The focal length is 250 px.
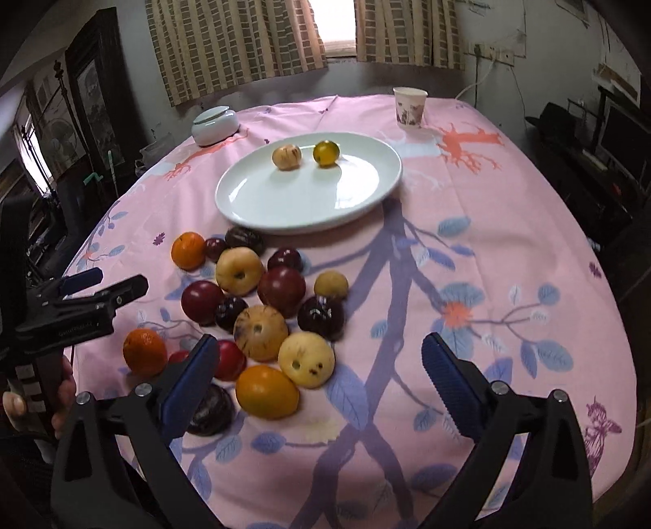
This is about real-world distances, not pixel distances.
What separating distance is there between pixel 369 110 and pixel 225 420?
2.244 feet

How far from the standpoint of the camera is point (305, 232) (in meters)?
0.253

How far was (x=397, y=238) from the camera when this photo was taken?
25.2 centimetres

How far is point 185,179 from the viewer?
1.477 ft

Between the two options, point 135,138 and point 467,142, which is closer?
point 467,142

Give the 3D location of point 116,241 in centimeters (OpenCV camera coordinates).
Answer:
(-38.7, -4.5, 35.1)

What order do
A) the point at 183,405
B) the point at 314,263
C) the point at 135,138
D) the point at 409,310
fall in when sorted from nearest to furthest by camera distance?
the point at 183,405, the point at 409,310, the point at 314,263, the point at 135,138

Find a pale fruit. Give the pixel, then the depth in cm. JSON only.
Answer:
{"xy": [307, 358], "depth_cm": 15.3}

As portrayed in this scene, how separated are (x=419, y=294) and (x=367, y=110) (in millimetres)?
549

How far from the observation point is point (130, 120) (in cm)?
110.6

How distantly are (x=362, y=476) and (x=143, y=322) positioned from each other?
26.7cm

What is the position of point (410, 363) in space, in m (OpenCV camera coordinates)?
(0.066, 0.073, 0.168)

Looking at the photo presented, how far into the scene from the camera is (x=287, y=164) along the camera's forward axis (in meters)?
0.361

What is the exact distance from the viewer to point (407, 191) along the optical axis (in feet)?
0.995

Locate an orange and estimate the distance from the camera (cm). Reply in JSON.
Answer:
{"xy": [267, 392], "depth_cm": 14.2}

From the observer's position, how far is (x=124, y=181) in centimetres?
129.4

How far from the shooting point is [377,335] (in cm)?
19.0

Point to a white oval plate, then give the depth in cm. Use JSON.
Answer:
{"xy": [301, 203], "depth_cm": 31.1}

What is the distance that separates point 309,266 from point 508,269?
0.205m

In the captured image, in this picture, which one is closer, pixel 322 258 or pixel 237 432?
pixel 237 432
